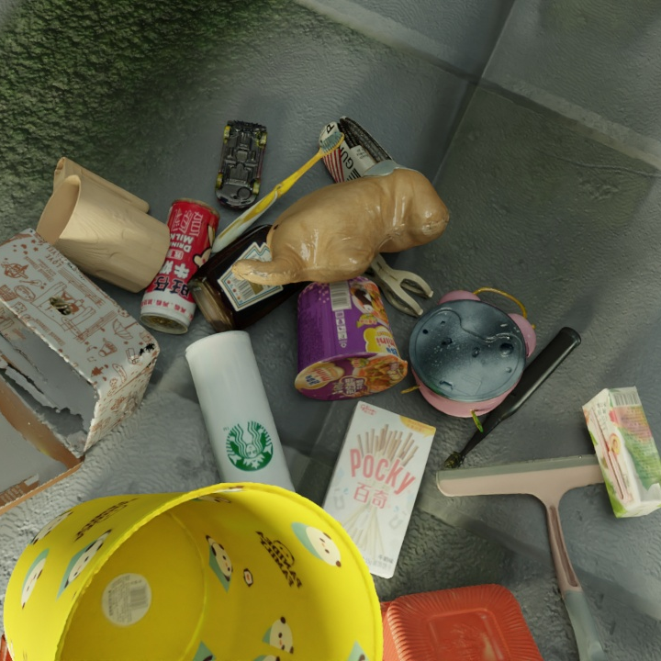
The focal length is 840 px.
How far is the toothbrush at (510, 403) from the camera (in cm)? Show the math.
Edges: (575, 330), (449, 468)
Actual size across the view ≈ 19.6 cm
Size in the image = √((575 − 449)² + (468 − 330)²) = 187 px
Depth = focal length × actual size / size in the image = 840 × 19.6 / 187 = 88.0 cm
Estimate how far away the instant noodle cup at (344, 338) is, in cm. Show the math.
Edges: (353, 278), (352, 398)
Actual size across the view ≈ 12.1 cm
Size in the image = √((353 − 352)² + (398 − 278)²) = 120 px
Depth = focal length × actual size / size in the image = 840 × 12.1 / 120 = 84.7 cm
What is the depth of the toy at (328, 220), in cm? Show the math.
Edges: (236, 277), (433, 187)
Actual size across the view ≈ 20.9 cm
Size in the image = √((433 − 236)² + (277 − 187)²) = 217 px
Depth = focal length × actual size / size in the image = 840 × 20.9 / 217 = 80.9 cm
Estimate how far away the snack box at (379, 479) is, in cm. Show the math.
Edges: (418, 421), (372, 574)
Actual size across the view ≈ 15.9 cm
Size in the image = √((418 − 372)² + (574 − 421)²) = 160 px
Depth = focal length × actual size / size in the image = 840 × 15.9 / 160 = 83.5 cm
